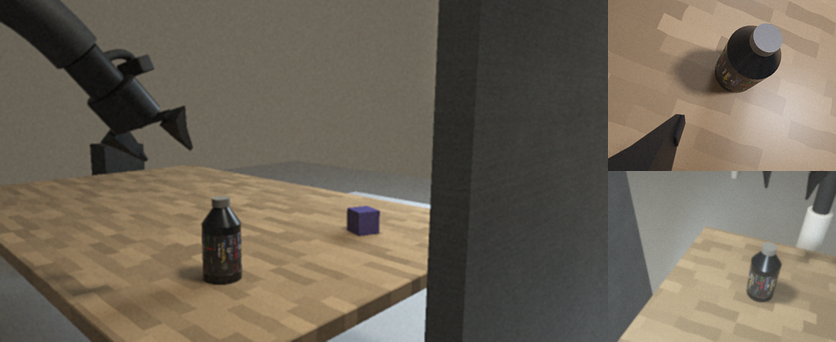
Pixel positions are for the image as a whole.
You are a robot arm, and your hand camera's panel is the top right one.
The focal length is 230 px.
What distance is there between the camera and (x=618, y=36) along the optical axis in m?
0.327

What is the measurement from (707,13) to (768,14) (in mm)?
103

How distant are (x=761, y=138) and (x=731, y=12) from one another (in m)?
0.202

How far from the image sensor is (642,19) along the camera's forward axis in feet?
1.106

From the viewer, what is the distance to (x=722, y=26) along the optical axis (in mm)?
358

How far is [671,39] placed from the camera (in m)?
0.339

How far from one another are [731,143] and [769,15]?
21.7 cm

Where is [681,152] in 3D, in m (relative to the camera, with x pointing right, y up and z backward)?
(-0.053, -0.087, -0.314)

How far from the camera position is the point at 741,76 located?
0.834 feet

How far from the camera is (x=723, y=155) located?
322 mm

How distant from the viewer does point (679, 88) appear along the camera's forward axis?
12.92 inches

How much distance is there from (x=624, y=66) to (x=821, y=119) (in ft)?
0.991

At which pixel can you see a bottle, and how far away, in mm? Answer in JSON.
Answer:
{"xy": [749, 57], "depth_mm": 232}

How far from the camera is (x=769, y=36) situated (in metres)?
0.216

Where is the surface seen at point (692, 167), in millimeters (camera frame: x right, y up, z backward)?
(-38, -107, -312)
